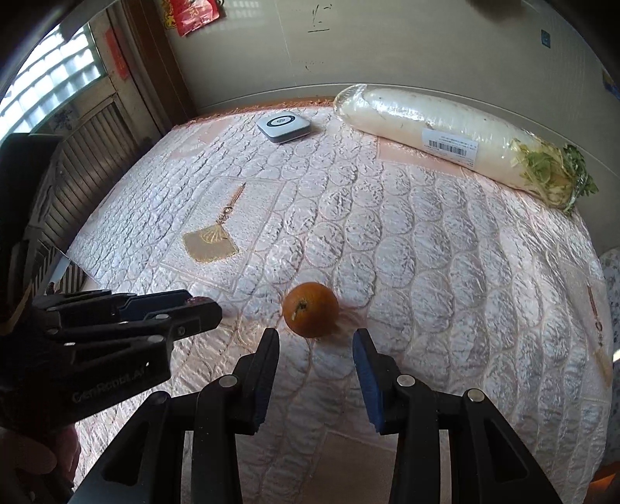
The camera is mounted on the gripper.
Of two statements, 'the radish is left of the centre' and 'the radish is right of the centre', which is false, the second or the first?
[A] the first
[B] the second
[A] the first
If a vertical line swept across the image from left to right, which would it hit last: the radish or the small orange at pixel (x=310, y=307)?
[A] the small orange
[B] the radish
[B] the radish
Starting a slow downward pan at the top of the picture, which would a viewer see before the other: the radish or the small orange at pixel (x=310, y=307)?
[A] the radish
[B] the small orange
[A] the radish
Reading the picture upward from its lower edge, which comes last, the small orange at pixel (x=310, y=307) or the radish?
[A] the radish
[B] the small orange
[A] the radish
